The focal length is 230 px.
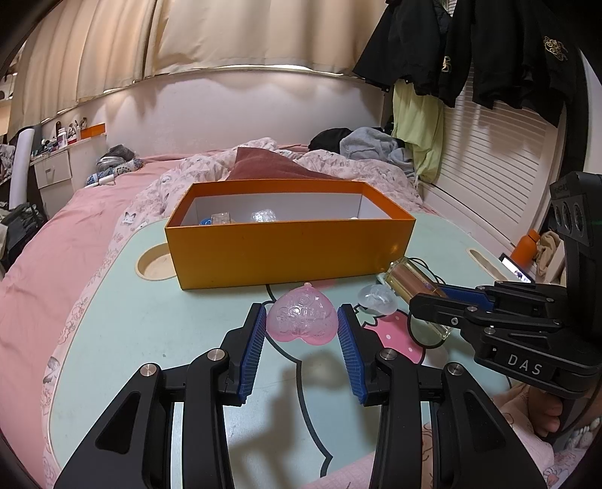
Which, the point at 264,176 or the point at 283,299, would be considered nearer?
the point at 283,299

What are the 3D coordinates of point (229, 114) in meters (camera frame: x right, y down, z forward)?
(-0.414, -0.814, 1.148)

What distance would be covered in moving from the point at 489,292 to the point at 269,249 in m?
0.185

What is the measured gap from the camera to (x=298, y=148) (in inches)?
50.72

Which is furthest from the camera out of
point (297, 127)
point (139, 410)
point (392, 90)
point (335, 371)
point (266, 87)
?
point (297, 127)

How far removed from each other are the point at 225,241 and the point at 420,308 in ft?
0.519

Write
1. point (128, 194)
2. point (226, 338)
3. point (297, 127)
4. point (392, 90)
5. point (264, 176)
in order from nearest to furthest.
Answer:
point (226, 338) < point (264, 176) < point (128, 194) < point (392, 90) < point (297, 127)

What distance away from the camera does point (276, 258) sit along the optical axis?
206 millimetres

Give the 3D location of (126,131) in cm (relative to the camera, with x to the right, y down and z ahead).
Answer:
(-110.7, -77.1, 101.5)

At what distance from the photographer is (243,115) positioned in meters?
1.171

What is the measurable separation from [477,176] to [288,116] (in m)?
1.074

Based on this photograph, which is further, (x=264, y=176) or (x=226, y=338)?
(x=264, y=176)

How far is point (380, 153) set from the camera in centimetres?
110.0

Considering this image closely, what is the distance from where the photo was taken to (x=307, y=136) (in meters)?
1.312

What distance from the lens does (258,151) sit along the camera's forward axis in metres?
0.505

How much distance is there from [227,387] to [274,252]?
5.69 inches

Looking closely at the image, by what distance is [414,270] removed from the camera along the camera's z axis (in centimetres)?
16.2

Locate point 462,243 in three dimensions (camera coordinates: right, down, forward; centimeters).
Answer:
(29.2, -1.6, 33.9)

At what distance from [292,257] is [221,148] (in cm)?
132.2

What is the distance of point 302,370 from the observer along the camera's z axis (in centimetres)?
14.9

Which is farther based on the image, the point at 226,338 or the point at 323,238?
the point at 323,238

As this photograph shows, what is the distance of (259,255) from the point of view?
20.0cm

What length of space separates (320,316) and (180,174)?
2.869ft
